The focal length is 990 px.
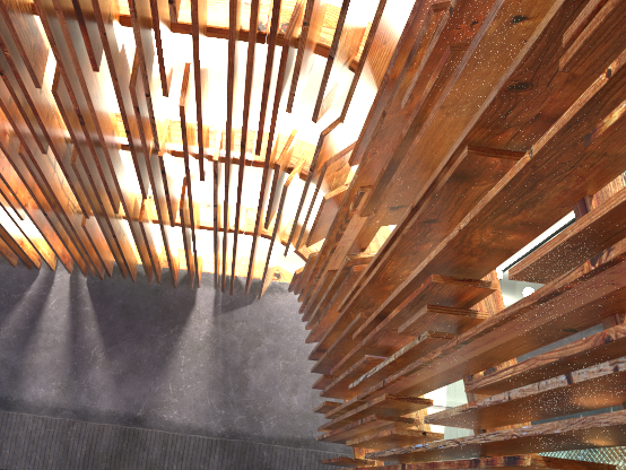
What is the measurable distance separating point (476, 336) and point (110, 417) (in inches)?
236

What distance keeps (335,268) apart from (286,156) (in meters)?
1.05

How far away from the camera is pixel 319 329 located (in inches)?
257

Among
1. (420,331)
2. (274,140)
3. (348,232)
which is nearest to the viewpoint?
(420,331)

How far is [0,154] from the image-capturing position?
550 cm

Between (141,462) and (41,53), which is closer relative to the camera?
(41,53)

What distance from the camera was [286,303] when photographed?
8.61 m

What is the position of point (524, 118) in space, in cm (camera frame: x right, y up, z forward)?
(52, 29, 244)

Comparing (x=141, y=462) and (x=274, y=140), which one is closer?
(x=274, y=140)

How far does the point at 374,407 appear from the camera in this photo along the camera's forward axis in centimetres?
467

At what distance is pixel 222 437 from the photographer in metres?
8.30

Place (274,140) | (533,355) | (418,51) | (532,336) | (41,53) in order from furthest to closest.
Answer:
(533,355)
(274,140)
(41,53)
(418,51)
(532,336)

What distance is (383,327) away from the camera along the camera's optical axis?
4.05 m

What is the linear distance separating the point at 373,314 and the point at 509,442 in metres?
1.59

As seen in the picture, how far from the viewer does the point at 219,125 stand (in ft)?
16.3

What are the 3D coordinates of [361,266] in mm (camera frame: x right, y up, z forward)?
(222, -141, 4677)

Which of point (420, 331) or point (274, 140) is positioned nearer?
point (420, 331)

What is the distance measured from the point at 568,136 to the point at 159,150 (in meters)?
3.12

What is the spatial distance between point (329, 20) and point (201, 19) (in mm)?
585

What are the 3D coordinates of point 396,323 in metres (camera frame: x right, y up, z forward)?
(0.32, -0.34, 3.94)

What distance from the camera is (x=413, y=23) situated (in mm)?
2872

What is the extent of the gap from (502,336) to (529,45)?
943mm

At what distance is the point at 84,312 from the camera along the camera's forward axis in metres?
8.43
